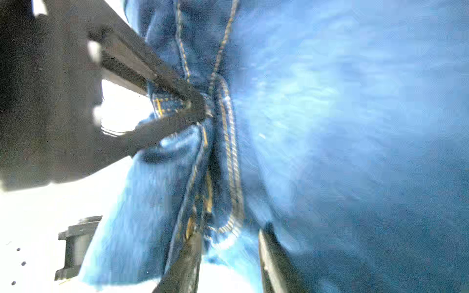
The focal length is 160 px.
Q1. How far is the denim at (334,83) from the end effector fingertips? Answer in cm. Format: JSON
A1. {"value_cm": 9}

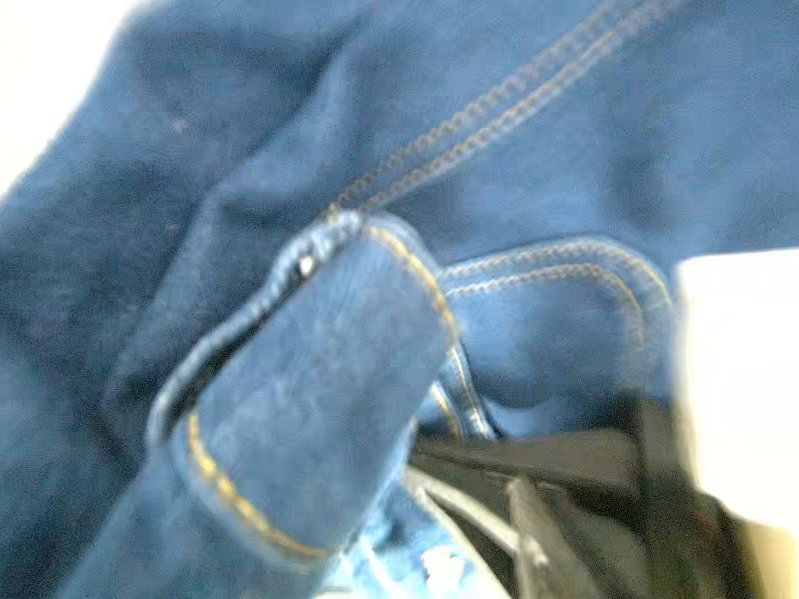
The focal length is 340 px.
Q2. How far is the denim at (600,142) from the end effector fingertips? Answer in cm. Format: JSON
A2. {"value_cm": 10}

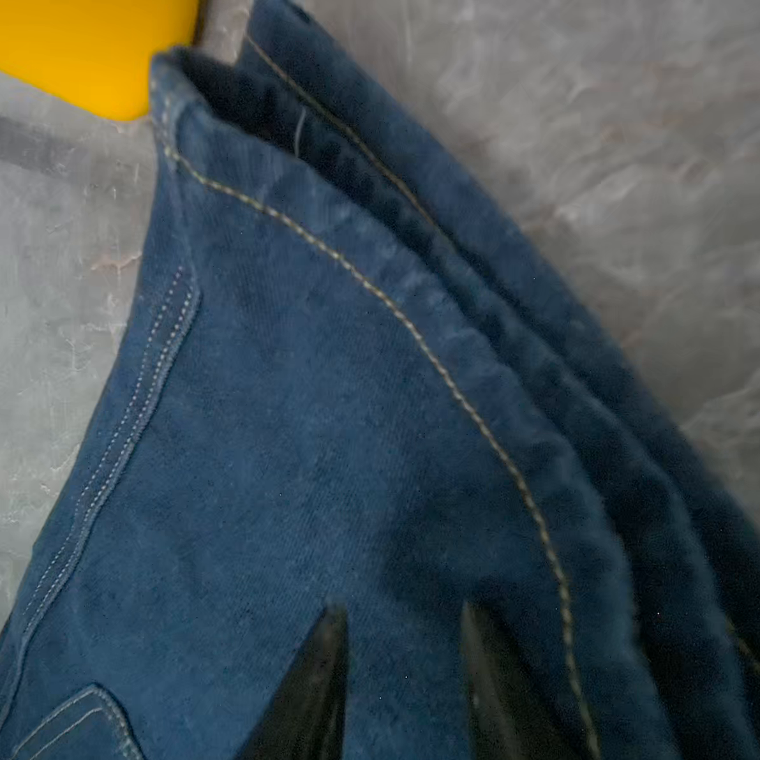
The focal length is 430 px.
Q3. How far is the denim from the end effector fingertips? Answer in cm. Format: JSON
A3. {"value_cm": 4}

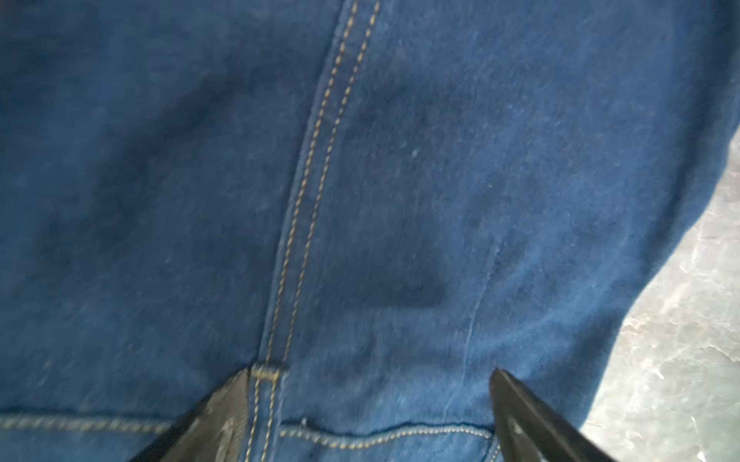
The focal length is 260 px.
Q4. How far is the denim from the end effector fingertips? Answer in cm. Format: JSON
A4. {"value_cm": 6}

